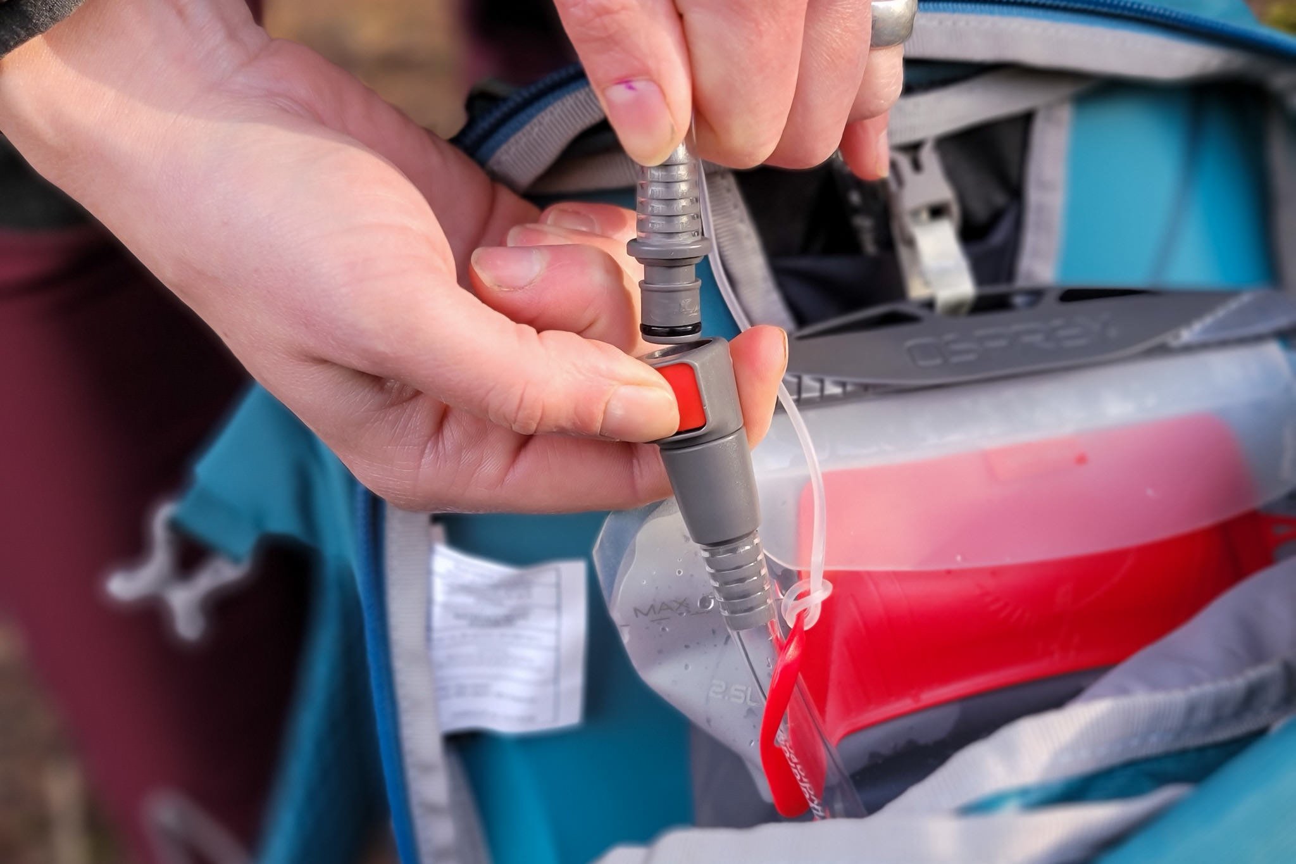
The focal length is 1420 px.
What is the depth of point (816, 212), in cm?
38.6
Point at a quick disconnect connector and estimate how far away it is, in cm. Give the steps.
Pixel: (716, 478)
Endpoints: (687, 344), (747, 628)
Span in pixels = √((747 − 687)² + (628 − 344)²) = 290 px
True span ≈ 5.9 cm
Distance = focal length × true span / span in pixels = 1420 × 5.9 / 290 = 28.9 cm
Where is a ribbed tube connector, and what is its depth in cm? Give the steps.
Pixel: (670, 247)
Endpoints: (667, 344), (681, 144)
Span in pixels = √((681 − 667)² + (344 − 144)²) = 200 px
True span ≈ 3.9 cm
Distance = focal length × true span / span in pixels = 1420 × 3.9 / 200 = 27.7 cm
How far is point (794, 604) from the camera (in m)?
0.314
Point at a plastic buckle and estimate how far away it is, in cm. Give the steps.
Pixel: (928, 231)
Endpoints: (909, 148), (948, 314)
Span in pixels = √((948 − 909)² + (314 − 148)²) = 171 px
True span ≈ 4.5 cm
Distance = focal length × true span / span in pixels = 1420 × 4.5 / 171 = 37.4 cm
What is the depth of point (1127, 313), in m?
0.365
